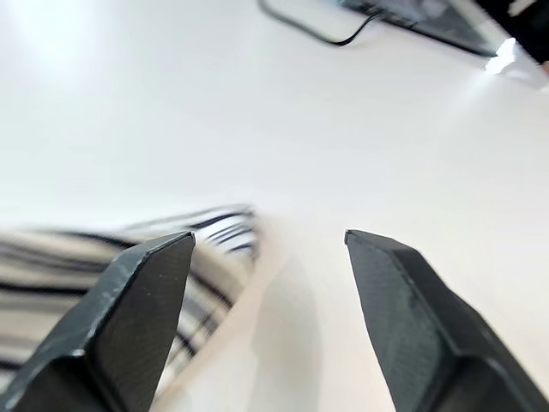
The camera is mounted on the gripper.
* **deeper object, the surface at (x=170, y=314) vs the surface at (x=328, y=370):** surface at (x=328, y=370)
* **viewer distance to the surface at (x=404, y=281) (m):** 0.06
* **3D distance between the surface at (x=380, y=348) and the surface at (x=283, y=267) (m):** 0.06
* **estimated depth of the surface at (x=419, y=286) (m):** 0.06
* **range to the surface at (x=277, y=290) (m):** 0.12
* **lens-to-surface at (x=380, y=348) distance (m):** 0.07
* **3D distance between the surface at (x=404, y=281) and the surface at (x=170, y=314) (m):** 0.07
